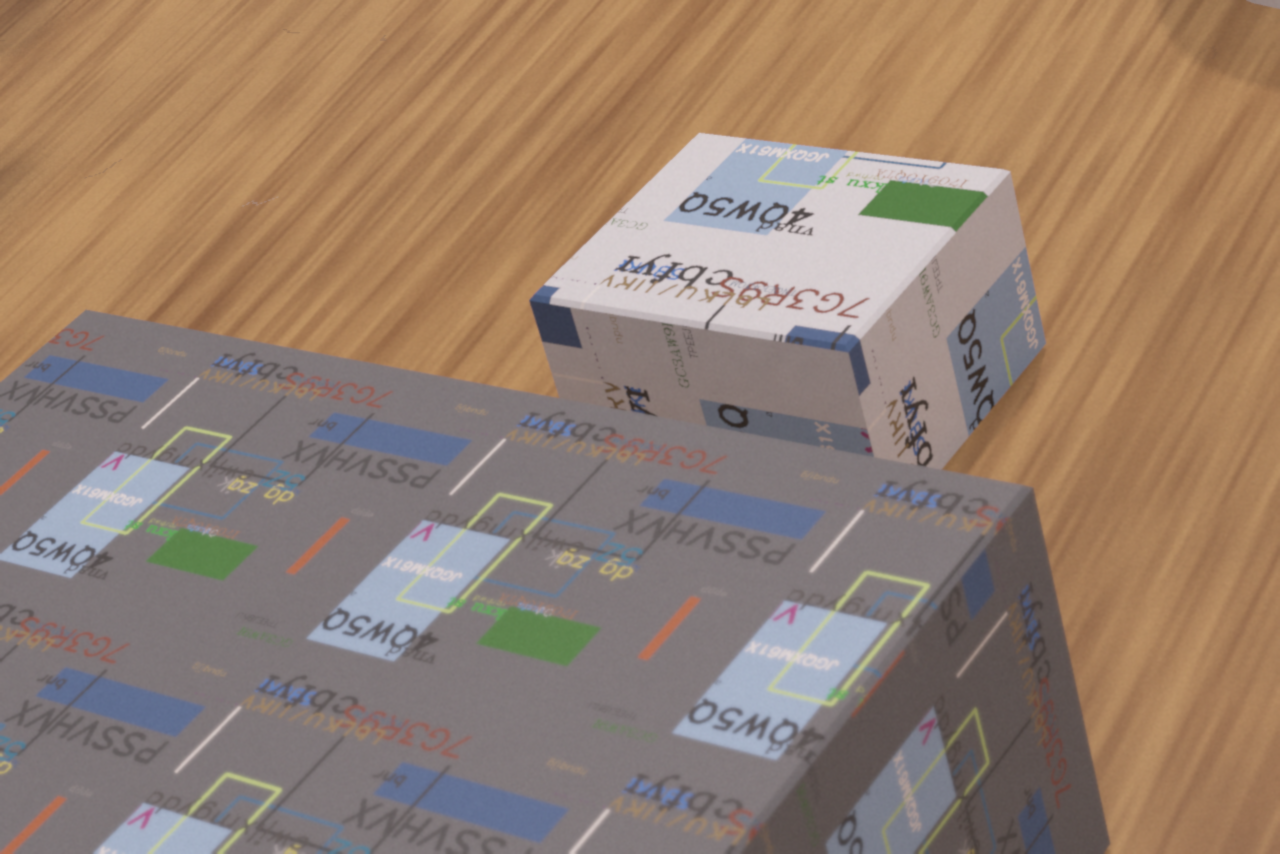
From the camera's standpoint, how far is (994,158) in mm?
588

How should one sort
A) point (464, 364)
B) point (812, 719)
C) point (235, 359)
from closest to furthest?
point (812, 719) → point (235, 359) → point (464, 364)

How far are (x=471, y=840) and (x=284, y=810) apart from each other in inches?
1.05

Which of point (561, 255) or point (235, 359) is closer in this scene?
point (235, 359)

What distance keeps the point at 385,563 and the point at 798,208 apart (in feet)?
0.426

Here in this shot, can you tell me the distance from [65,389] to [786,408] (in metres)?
0.112

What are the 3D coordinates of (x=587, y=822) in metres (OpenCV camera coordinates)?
(-0.006, 0.045, 0.365)

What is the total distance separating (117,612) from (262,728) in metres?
0.039

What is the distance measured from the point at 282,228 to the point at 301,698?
249 mm

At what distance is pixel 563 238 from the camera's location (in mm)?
603

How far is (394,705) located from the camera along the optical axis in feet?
1.285

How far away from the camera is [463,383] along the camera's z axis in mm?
449

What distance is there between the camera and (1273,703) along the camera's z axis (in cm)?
44.7

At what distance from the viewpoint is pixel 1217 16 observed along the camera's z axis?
61.1 centimetres

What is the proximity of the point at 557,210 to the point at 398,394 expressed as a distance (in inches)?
6.56

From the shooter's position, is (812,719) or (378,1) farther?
(378,1)

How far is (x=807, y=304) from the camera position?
0.495m

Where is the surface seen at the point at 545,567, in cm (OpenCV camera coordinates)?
(-1.2, 1.8, 40.8)

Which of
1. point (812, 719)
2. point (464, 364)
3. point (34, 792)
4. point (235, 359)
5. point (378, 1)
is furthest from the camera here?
point (378, 1)

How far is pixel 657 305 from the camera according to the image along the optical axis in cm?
50.6

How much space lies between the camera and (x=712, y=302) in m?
0.502

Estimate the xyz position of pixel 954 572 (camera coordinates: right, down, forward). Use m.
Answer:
(0.038, 0.018, 0.386)
